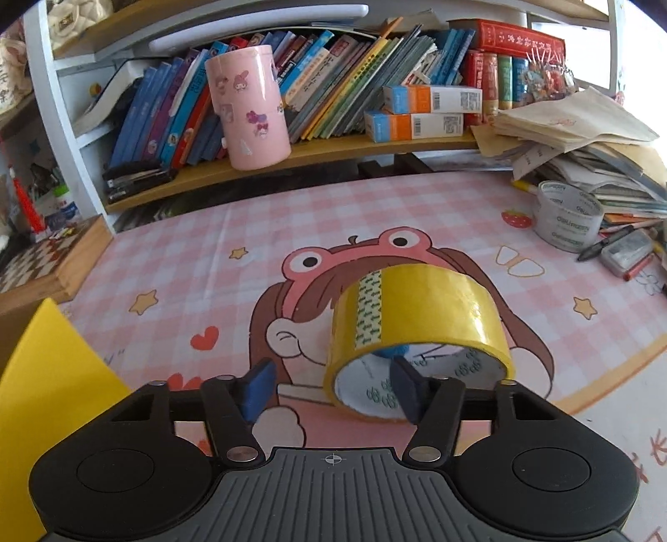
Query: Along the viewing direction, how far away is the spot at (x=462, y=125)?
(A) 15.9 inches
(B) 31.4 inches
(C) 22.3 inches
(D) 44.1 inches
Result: A
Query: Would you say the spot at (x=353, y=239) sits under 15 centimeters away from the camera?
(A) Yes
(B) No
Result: B
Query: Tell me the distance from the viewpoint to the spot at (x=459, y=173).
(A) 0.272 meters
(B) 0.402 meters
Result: B
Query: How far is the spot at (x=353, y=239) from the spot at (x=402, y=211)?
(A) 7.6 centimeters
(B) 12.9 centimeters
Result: A
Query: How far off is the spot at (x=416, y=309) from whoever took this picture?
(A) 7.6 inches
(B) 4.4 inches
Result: B
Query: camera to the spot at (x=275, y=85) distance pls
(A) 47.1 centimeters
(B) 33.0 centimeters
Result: B
